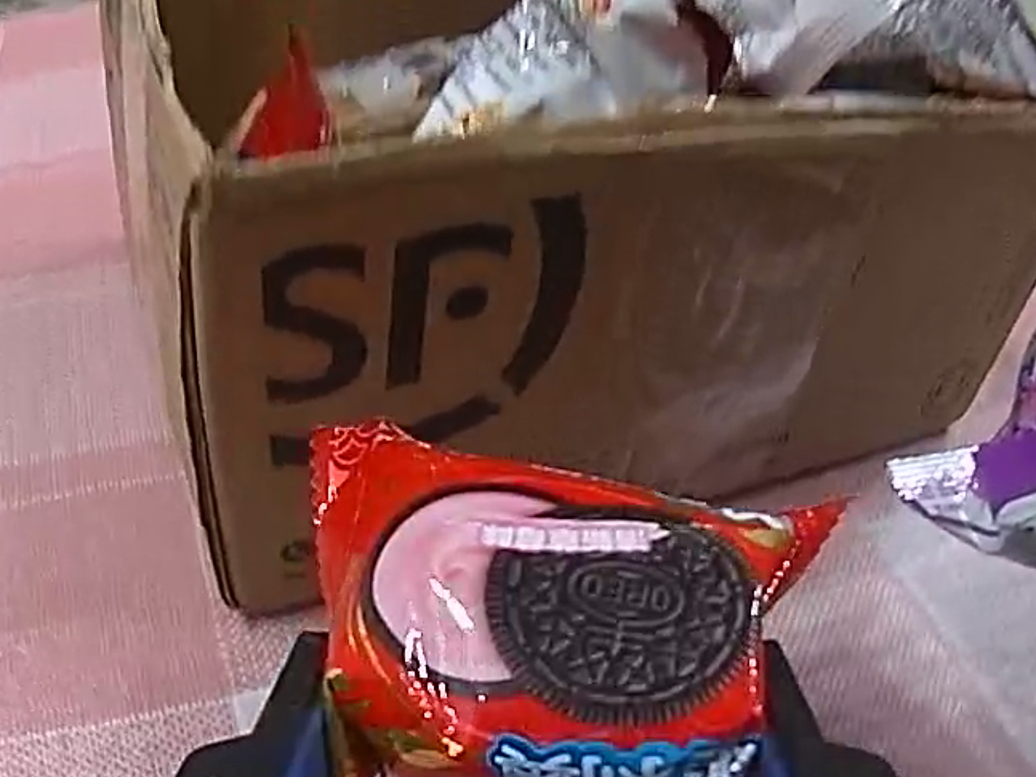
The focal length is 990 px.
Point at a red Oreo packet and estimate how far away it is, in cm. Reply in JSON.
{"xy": [543, 649], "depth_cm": 11.5}
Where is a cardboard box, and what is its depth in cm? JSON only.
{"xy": [738, 295], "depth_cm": 21.6}
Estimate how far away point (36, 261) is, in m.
0.32
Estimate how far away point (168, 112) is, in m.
0.17
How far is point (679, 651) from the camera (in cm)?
11.3
